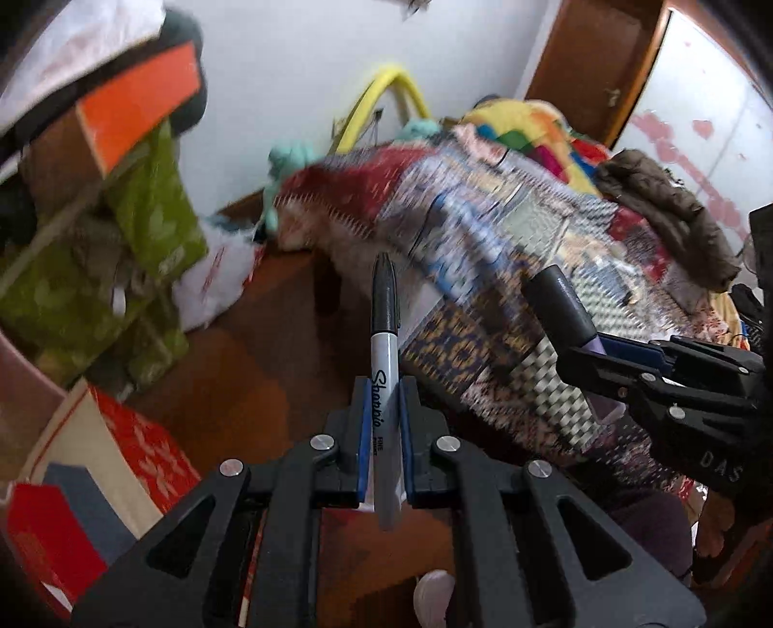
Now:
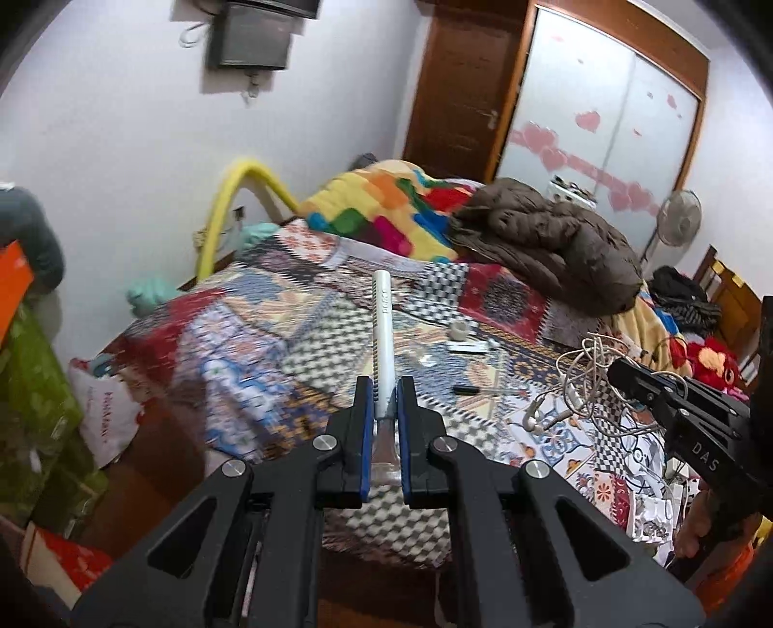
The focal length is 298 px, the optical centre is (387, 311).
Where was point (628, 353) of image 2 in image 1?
[717, 326]
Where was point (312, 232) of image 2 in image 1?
[483, 139]
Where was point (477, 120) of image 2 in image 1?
[600, 94]
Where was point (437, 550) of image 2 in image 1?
[591, 433]
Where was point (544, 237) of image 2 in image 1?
[676, 205]
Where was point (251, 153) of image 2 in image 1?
[399, 63]
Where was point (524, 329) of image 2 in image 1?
[650, 273]
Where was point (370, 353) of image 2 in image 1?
[561, 242]
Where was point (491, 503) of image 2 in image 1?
on the gripper
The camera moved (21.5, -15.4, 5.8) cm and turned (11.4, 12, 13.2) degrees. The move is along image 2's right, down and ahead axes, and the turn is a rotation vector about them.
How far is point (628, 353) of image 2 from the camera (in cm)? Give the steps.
In image 1: (717, 326)
Lens distortion: too large to triangulate
Depth by eye ≈ 51.0 cm
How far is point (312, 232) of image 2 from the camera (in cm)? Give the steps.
In image 1: (483, 139)
Lens distortion: too large to triangulate
Depth by eye ≈ 80.0 cm
